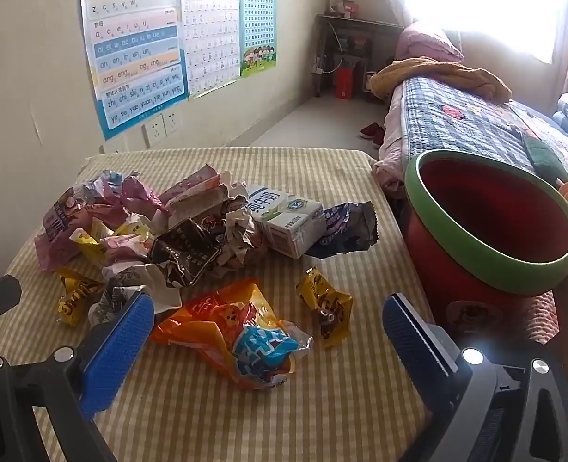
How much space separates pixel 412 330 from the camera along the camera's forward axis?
0.084 m

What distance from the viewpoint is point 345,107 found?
2.093m

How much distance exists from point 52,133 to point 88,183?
17.12 inches

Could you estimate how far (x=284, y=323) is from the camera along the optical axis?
203 millimetres

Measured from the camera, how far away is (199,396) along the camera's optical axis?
0.200 meters

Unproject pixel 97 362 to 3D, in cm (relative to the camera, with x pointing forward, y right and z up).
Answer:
(6.2, -5.2, -3.8)

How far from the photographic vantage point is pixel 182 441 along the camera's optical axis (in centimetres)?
16.8

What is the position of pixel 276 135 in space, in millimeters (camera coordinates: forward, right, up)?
(1617, -40, 564)

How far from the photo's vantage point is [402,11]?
5.669 feet

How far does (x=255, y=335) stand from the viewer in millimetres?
182

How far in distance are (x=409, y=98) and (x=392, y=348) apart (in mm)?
780

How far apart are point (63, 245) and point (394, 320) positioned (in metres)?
0.360

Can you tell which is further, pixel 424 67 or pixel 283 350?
pixel 424 67

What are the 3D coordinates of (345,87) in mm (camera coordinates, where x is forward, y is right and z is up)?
(2200, 548, 1232)

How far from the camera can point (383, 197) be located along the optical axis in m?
0.409

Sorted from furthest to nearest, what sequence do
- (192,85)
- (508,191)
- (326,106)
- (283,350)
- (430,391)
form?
(326,106) > (192,85) > (508,191) > (283,350) > (430,391)

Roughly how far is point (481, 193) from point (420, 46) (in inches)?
71.35

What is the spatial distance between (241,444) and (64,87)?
801mm

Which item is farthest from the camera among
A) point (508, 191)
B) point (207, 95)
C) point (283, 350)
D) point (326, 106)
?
point (326, 106)

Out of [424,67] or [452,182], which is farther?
[424,67]

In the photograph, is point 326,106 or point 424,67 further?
point 326,106

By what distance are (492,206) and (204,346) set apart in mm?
449

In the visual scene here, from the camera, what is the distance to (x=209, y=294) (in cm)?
25.6
